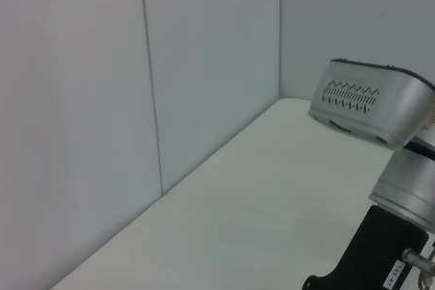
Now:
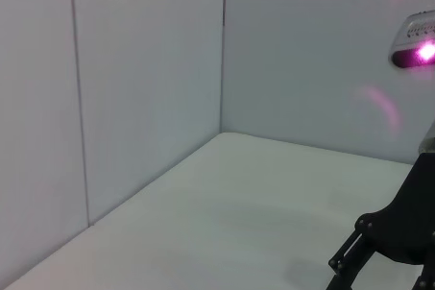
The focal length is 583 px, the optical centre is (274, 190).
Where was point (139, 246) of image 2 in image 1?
[211, 213]
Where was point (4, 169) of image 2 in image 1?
[86, 144]
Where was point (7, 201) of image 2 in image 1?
[90, 174]
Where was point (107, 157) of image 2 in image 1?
[176, 129]
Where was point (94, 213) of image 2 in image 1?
[167, 181]
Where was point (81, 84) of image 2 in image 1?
[150, 58]
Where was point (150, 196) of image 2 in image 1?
[216, 164]
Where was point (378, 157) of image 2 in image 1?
out of view
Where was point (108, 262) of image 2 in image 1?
[183, 229]
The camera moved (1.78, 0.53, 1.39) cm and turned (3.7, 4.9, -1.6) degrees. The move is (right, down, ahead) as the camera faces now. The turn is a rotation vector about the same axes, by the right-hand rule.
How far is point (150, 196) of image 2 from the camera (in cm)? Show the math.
In image 1: (216, 164)
Lens distortion: small
With the camera's turn undone = (216, 164) rotated by (-3.7, -4.9, 1.6) degrees = (165, 199)
Shift in x = 165 - 150 = 15 px
Pixels from centre = 165 - 274 = -109 px
Depth = (focal length * move right - pixels from centre * move ahead) / shift = (583 * 1.78 - (-109) * 1.39) / 15 = (1037.74 - (-151.51)) / 15 = 1189.25 / 15 = 79.3 cm
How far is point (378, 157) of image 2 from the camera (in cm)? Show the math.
In image 1: out of view, so can't triangulate
Depth: about 98.7 cm
